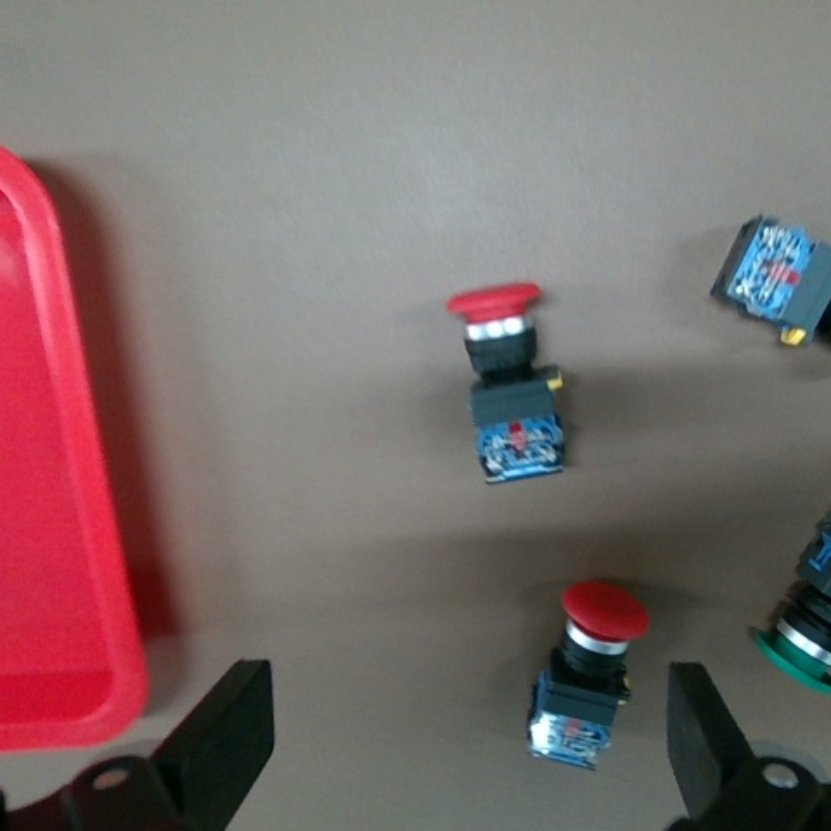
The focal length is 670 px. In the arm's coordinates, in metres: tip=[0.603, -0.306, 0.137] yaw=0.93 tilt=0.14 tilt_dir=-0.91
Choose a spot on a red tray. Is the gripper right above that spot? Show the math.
Red tray: pixel (49, 653)
Going straight down, the gripper lands at: (503, 488)
Error right in the image ≈ -0.233 m
Error up in the image ≈ -0.087 m
Image right, in the arm's axes = (cos(yaw), sin(yaw)) = (cos(0.93), sin(0.93)) = (0.598, 0.802)
Image up, in the arm's axes = (-sin(yaw), cos(yaw)) = (-0.802, 0.598)
Move = error right · image right + error up · image up = -0.233 · (0.598, 0.802) + (-0.087) · (-0.802, 0.598) = (-0.070, -0.239) m
Target = tip + move = (0.603, -0.306) + (-0.070, -0.239) = (0.533, -0.545) m
Length of the move = √((-0.070)² + (-0.239)²) = 0.249 m
Lined up (within 0.02 m)? 0.249 ≥ 0.02, so no
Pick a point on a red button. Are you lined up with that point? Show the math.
Red button: pixel (606, 613)
Going straight down, the gripper lands at: (503, 488)
Error right in the image ≈ 0.046 m
Error up in the image ≈ -0.053 m
Image right, in the arm's axes = (cos(yaw), sin(yaw)) = (cos(0.93), sin(0.93)) = (0.598, 0.802)
Image up, in the arm's axes = (-sin(yaw), cos(yaw)) = (-0.802, 0.598)
Move = error right · image right + error up · image up = 0.046 · (0.598, 0.802) + (-0.053) · (-0.802, 0.598) = (0.070, 0.005) m
Target = tip + move = (0.603, -0.306) + (0.070, 0.005) = (0.673, -0.301) m
Length of the move = √(0.070² + 0.005²) = 0.070 m
Lined up (within 0.02 m)? 0.070 ≥ 0.02, so no
